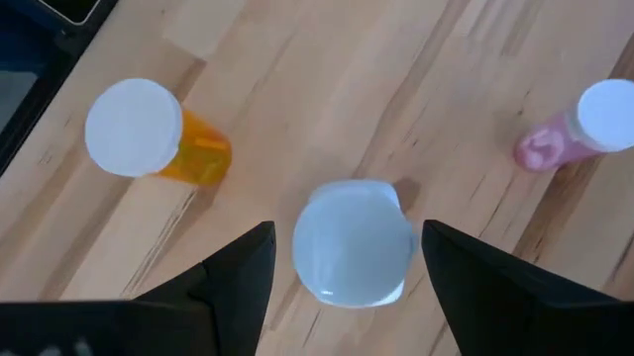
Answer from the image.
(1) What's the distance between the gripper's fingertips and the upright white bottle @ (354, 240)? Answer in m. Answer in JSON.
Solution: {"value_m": 0.010}
